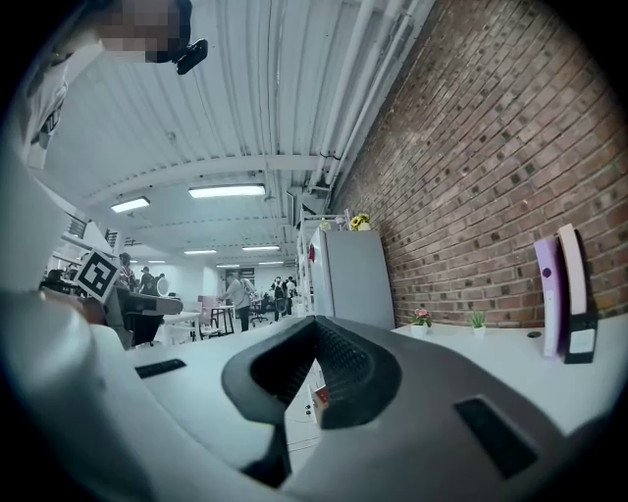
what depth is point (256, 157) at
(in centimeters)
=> about 192.8 cm
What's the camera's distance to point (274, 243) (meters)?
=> about 4.889 m
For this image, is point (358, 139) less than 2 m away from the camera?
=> yes
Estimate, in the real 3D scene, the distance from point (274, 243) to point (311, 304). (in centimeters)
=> about 368.5 cm
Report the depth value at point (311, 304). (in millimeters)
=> about 1528 mm
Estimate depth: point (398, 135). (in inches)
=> about 36.7 in
